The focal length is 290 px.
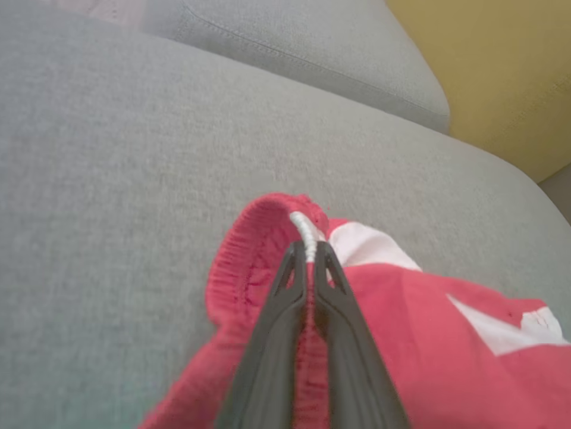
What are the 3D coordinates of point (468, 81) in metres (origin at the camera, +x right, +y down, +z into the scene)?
(0.371, -0.269, 0.562)

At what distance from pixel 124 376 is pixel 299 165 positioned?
0.153 metres

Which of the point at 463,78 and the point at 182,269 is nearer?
the point at 182,269

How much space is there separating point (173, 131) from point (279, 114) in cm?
8.8

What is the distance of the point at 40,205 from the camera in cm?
12.2

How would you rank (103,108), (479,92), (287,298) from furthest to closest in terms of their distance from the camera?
1. (479,92)
2. (103,108)
3. (287,298)

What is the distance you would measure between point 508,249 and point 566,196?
22.70 inches

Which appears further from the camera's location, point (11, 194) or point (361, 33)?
point (361, 33)

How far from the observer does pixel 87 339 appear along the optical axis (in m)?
0.104

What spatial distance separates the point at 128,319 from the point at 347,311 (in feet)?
0.285

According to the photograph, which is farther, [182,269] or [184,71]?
[184,71]

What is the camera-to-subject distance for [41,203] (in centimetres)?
12.3

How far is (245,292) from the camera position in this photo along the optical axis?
0.130 m

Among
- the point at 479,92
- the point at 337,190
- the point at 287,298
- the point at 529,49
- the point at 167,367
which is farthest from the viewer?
the point at 479,92

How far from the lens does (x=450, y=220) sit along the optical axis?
0.258 meters

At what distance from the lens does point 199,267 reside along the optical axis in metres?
0.134

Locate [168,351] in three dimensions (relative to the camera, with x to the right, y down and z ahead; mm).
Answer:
(-45, 52, 112)

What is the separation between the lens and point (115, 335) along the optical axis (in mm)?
108

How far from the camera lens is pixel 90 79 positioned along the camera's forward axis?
0.565 feet

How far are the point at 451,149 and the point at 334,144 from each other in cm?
22.0

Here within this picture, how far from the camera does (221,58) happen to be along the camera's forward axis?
24.4cm

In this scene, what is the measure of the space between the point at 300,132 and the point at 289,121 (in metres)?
0.013

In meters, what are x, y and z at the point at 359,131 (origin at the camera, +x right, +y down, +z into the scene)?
(0.071, -0.079, 0.275)
